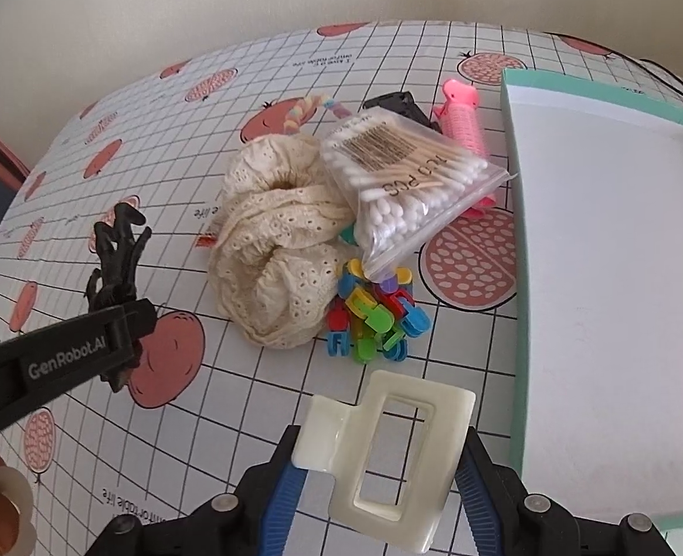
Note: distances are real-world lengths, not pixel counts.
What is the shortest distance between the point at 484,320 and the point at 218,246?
136 millimetres

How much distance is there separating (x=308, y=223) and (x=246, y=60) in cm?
36.7

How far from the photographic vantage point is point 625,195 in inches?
6.87

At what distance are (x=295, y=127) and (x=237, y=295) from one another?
0.11 metres

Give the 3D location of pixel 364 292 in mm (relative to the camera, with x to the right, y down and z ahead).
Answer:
(10, 6, 151)

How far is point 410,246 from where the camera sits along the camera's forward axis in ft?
0.48

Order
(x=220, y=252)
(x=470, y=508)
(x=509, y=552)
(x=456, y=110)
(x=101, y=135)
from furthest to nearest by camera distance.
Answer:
1. (x=101, y=135)
2. (x=456, y=110)
3. (x=220, y=252)
4. (x=470, y=508)
5. (x=509, y=552)

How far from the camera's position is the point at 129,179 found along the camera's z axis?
1.077ft

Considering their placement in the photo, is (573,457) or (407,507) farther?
(573,457)

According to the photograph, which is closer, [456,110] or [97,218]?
[456,110]

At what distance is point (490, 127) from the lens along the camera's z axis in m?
0.23

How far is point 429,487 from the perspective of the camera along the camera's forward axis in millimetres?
83

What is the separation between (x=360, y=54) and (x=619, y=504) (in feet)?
1.36

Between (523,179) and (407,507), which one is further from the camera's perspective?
(523,179)

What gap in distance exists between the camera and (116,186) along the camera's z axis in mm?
334

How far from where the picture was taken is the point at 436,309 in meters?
0.17

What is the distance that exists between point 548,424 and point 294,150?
18.5cm

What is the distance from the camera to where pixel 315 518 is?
0.458 feet

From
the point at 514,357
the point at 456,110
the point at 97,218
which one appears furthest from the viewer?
the point at 97,218

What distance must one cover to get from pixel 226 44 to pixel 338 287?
565 mm

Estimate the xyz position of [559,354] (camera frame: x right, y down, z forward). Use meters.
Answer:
(0.102, 0.033, 0.144)

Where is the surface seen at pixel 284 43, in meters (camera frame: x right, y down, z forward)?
(-0.079, -0.306, 0.391)

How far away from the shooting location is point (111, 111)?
49.4cm
